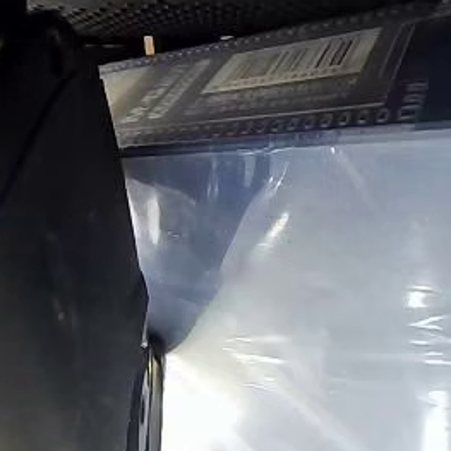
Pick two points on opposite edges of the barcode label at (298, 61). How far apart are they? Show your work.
Actual size ≈ 3.0 cm
Endpoints: (217, 74), (371, 50)
Size in the image = sqrt((371 - 217)^2 + (74 - 50)^2) = 156 px
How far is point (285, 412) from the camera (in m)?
0.10
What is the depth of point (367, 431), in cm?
9.8
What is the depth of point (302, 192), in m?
0.08
